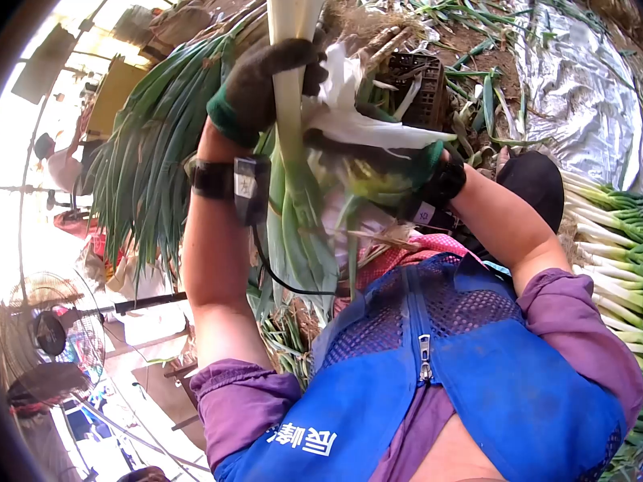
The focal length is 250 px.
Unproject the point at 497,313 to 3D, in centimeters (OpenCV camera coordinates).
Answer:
(17.2, 7.1, 19.0)

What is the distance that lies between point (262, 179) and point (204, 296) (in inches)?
5.89

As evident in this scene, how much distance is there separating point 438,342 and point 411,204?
157mm

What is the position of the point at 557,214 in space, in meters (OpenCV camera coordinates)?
(0.434, -0.055, 0.298)

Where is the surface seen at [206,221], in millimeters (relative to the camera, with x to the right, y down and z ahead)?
(-121, -21, 240)

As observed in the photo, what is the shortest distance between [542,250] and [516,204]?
0.07 meters

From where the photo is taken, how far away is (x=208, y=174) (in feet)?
0.72

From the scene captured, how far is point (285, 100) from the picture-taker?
0.20 metres

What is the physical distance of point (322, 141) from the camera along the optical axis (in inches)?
9.87

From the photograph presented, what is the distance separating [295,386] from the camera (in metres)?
0.22

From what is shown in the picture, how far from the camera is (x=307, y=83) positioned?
220 mm

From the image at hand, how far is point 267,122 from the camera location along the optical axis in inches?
9.07

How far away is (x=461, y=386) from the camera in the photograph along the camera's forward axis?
0.14m

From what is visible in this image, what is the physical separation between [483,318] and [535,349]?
0.216 feet

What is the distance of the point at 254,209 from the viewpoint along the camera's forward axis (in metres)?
0.23

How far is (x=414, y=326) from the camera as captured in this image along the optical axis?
0.673 feet
